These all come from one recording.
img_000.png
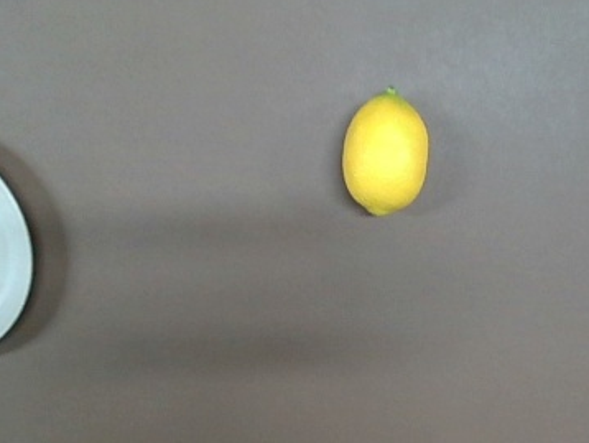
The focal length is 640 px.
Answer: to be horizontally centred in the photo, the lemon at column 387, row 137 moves left.
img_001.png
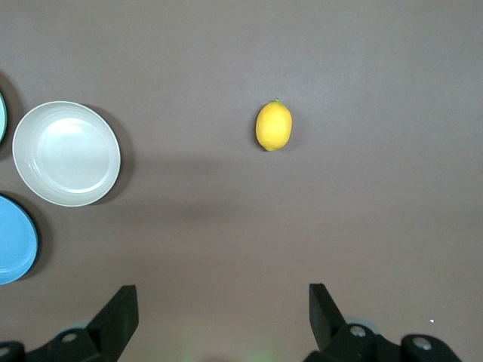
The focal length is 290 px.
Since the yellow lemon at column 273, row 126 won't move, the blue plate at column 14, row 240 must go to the right in the image to meet it.
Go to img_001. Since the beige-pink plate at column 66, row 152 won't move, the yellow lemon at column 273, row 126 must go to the left in the image to meet it.
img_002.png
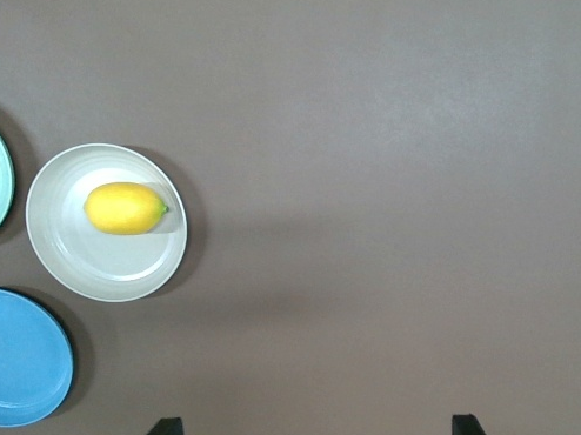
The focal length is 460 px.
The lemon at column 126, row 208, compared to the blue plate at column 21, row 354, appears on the right side in the image.
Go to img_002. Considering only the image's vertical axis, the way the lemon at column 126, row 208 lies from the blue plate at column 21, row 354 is up.
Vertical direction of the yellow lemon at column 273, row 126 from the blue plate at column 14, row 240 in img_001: up
